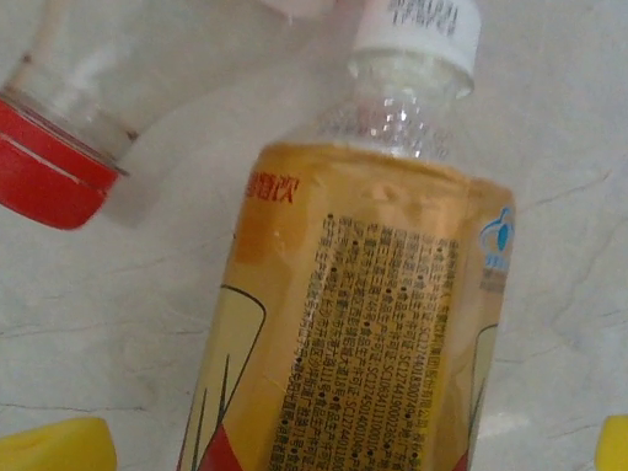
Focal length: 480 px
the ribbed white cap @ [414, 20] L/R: right
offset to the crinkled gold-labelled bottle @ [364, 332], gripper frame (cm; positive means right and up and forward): (0.2, 2.1, 0.7)
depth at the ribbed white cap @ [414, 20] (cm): 10.6
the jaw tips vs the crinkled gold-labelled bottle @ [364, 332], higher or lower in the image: lower
